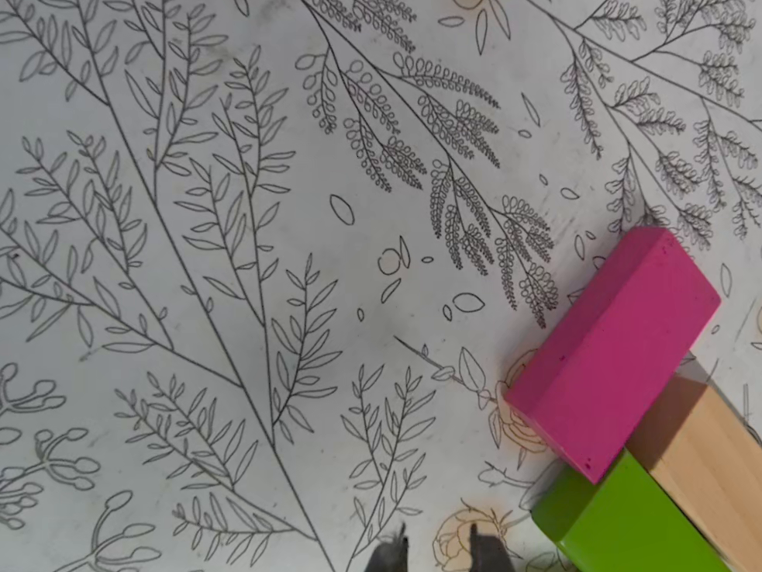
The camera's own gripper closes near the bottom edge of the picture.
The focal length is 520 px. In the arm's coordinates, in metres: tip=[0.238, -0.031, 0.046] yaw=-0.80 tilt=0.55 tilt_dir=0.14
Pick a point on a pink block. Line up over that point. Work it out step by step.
Pink block: at (598, 372)
Where the gripper would land: (374, 472)
Error right in the picture ≈ 0.056 m
Error up in the picture ≈ 0.022 m
Picture right, in the arm's axes = (cos(yaw), sin(yaw)) = (cos(-0.80), sin(-0.80)) = (0.697, -0.717)
Picture up, in the arm's axes = (-sin(yaw), cos(yaw)) = (0.717, 0.697)
Move = error right · picture right + error up · picture up = 0.056 · (0.697, -0.717) + 0.022 · (0.717, 0.697) = (0.055, -0.025) m
Goal = tip + move = (0.238, -0.031) + (0.055, -0.025) = (0.293, -0.056) m
Distance to move = √(0.055² + (-0.025)²) = 0.060 m
Lined up already (within 0.02 m)? 0.060 ≥ 0.02, so no
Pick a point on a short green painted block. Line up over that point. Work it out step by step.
Short green painted block: at (614, 525)
Where the gripper would land: (374, 472)
Error right in the picture ≈ 0.062 m
Error up in the picture ≈ -0.017 m
Picture right, in the arm's axes = (cos(yaw), sin(yaw)) = (cos(-0.80), sin(-0.80)) = (0.697, -0.717)
Picture up, in the arm's axes = (-sin(yaw), cos(yaw)) = (0.717, 0.697)
Move = error right · picture right + error up · picture up = 0.062 · (0.697, -0.717) + (-0.017) · (0.717, 0.697) = (0.031, -0.056) m
Goal = tip + move = (0.238, -0.031) + (0.031, -0.056) = (0.269, -0.087) m
Distance to move = √(0.031² + (-0.056)²) = 0.064 m
Lined up already (within 0.02 m)? 0.064 ≥ 0.02, so no
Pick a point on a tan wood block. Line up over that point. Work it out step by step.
Tan wood block: at (691, 444)
Where the gripper would land: (374, 472)
Error right in the picture ≈ 0.087 m
Error up in the picture ≈ 0.001 m
Picture right, in the arm's axes = (cos(yaw), sin(yaw)) = (cos(-0.80), sin(-0.80)) = (0.697, -0.717)
Picture up, in the arm's axes = (-sin(yaw), cos(yaw)) = (0.717, 0.697)
Move = error right · picture right + error up · picture up = 0.087 · (0.697, -0.717) + 0.001 · (0.717, 0.697) = (0.061, -0.062) m
Goal = tip + move = (0.238, -0.031) + (0.061, -0.062) = (0.299, -0.093) m
Distance to move = √(0.061² + (-0.062)²) = 0.087 m
Lined up already (within 0.02 m)? 0.087 ≥ 0.02, so no
